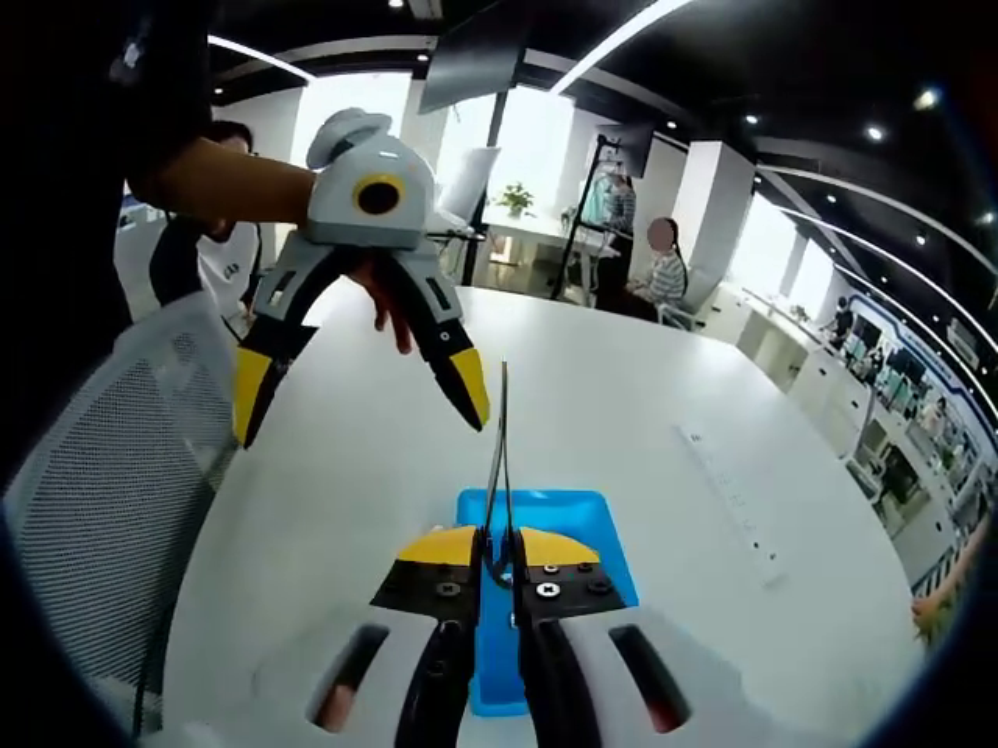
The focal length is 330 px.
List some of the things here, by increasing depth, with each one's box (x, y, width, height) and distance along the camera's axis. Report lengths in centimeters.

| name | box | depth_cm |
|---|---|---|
| blue plastic tray | [455, 489, 183, 228] | 26.3 |
| white power strip | [674, 425, 110, 161] | 37.8 |
| black monitor | [597, 122, 56, 57] | 132.4 |
| gray mesh chair | [656, 265, 64, 65] | 190.8 |
| white desk | [472, 206, 144, 101] | 203.9 |
| white desk | [700, 282, 125, 109] | 237.3 |
| white cabinet | [699, 287, 53, 57] | 273.8 |
| green potted plant | [497, 182, 36, 36] | 278.3 |

